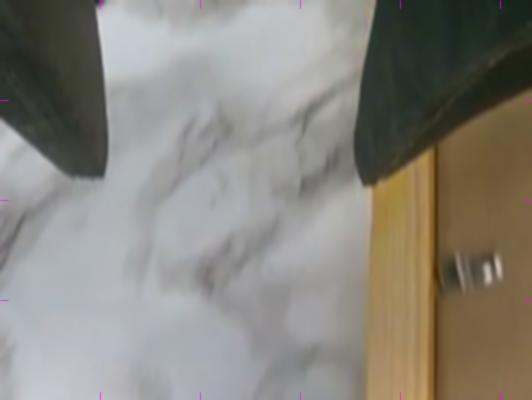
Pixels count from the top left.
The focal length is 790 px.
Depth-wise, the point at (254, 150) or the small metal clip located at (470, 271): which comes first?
the small metal clip located at (470, 271)
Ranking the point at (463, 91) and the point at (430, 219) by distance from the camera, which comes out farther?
the point at (430, 219)
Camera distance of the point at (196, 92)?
about 25.7 cm
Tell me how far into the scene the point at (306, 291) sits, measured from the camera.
about 22.4 cm
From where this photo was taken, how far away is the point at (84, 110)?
about 12.6 cm
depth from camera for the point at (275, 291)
about 22.7 cm
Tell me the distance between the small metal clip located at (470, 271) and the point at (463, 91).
about 10.6 cm
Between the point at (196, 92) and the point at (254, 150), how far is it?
about 3.1 cm
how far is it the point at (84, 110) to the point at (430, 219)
about 11.0 cm
